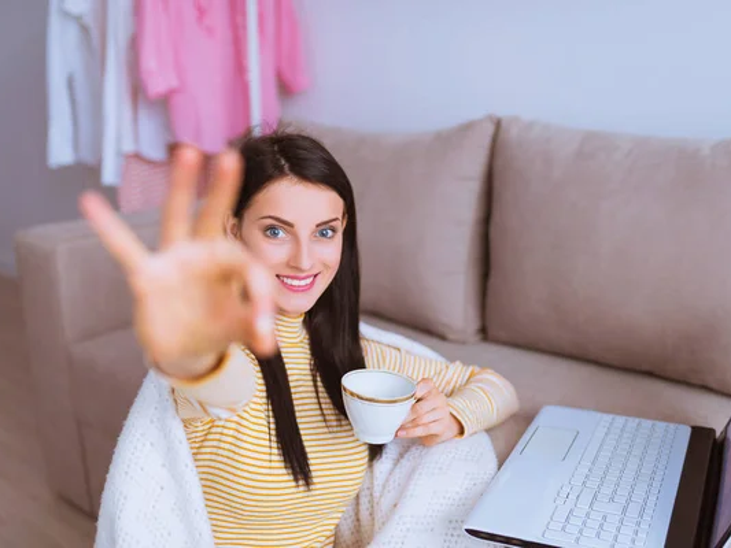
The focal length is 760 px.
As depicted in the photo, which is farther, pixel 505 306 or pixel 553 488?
pixel 505 306

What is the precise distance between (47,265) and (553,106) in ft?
3.67

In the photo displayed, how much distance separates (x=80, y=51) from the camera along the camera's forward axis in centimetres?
230

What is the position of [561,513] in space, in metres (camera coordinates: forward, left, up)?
(0.82, -0.21, -0.26)

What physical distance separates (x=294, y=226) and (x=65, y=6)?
5.59ft

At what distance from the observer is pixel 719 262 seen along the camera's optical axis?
1.21m

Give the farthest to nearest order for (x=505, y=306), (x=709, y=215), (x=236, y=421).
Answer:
1. (x=505, y=306)
2. (x=709, y=215)
3. (x=236, y=421)

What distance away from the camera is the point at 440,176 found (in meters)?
1.52

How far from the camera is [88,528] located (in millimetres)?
1646

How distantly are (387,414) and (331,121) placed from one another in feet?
4.93

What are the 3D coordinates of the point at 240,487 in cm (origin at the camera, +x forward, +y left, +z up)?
(88, 14, -25)

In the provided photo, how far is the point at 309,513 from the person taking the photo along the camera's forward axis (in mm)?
940

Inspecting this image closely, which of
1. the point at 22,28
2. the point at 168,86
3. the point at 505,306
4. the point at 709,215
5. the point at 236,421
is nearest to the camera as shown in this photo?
the point at 236,421

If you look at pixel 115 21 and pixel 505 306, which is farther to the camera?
pixel 115 21

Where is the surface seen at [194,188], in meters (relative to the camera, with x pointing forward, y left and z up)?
(0.40, 0.09, 0.05)

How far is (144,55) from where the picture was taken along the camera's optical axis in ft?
6.35

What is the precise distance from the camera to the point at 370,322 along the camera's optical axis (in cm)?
162

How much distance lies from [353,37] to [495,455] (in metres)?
1.33

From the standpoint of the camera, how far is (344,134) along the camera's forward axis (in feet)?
5.68

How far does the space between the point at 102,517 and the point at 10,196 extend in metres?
2.88

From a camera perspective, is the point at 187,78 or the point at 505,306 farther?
the point at 187,78

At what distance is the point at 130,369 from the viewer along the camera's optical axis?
146 cm

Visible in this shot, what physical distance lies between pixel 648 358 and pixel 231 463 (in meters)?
0.78
